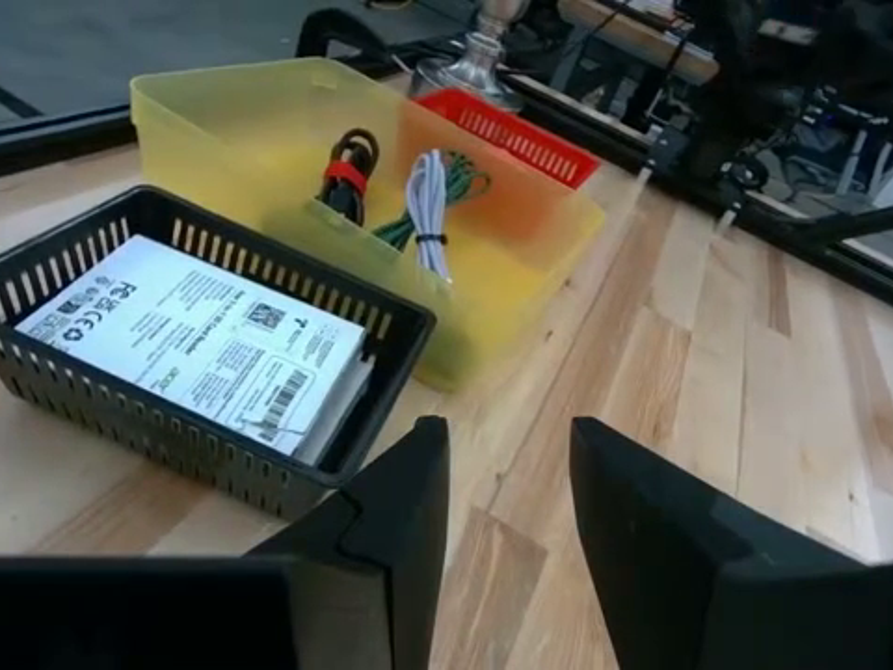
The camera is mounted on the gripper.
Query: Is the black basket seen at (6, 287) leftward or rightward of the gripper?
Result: Left
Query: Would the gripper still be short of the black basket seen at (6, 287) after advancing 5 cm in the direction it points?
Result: Yes
